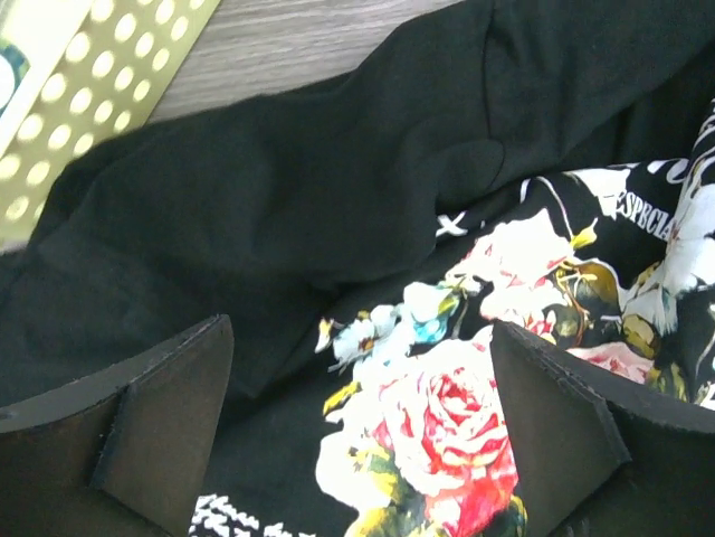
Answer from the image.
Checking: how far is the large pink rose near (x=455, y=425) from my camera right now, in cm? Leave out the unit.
21.8
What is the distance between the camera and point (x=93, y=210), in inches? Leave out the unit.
7.1
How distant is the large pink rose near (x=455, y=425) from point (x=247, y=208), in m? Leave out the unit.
0.132
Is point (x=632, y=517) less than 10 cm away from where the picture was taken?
Yes.
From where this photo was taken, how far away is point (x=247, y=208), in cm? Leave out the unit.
19.2
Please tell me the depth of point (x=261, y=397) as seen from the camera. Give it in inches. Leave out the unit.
8.5
